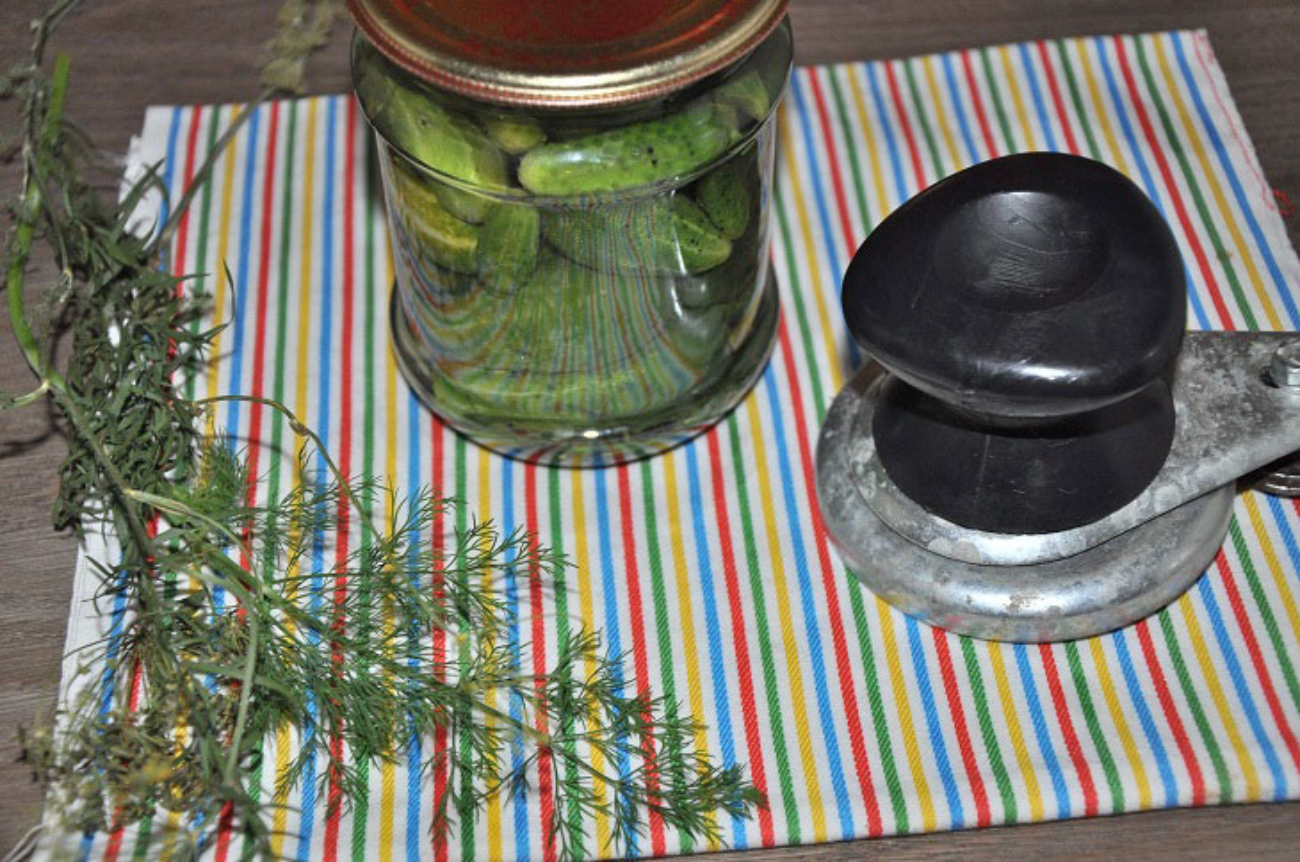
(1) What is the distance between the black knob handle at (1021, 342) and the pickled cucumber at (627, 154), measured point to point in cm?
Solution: 9.4 cm
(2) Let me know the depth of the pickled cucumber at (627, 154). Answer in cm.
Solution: 52.0 cm
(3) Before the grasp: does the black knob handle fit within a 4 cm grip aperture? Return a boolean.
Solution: false
